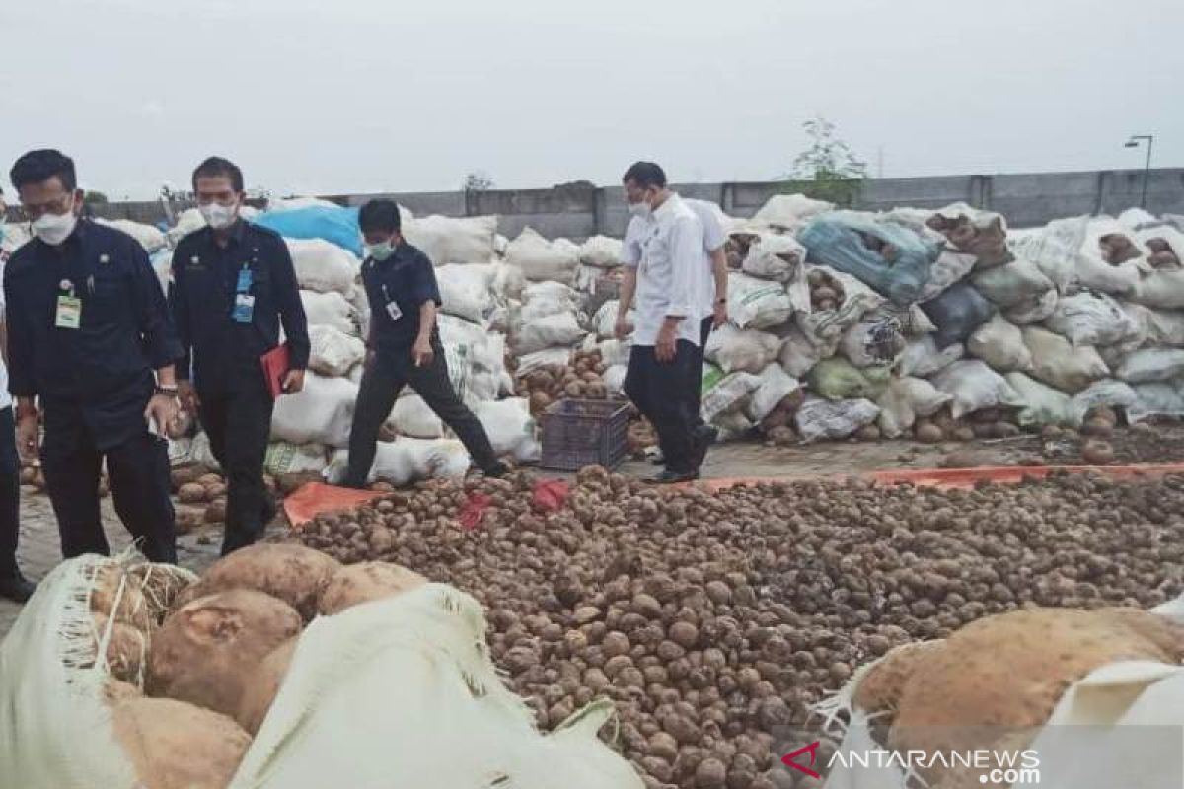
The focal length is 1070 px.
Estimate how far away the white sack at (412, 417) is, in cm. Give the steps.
Opposite edges: (385, 423), (443, 423)
Physical size ≈ 35.4 cm
Size in the image = 443 − 385 = 58 px
Distance from the camera = focal length × physical size / size in the image = 1070 × 35.4 / 58 = 653.1 cm
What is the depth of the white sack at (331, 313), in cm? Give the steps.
Opposite edges: (301, 291), (362, 334)
Physical size ≈ 46.9 cm
Size in the image = √((362 − 301)² + (334 − 291)²) = 75 px
Distance from the camera = focal length × physical size / size in the image = 1070 × 46.9 / 75 = 669.1 cm
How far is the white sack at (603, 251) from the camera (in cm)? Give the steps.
Opposite edges: (579, 251), (622, 251)
Physical size ≈ 39.8 cm
Size in the image = 622 − 579 = 43 px
Distance from the camera = focal length × physical size / size in the image = 1070 × 39.8 / 43 = 990.4 cm
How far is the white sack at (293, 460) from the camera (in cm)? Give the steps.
Opposite edges: (265, 458), (328, 458)
Physical size ≈ 36.8 cm
Size in the image = 328 − 265 = 63 px
Distance from the camera = focal length × physical size / size in the image = 1070 × 36.8 / 63 = 625.0 cm
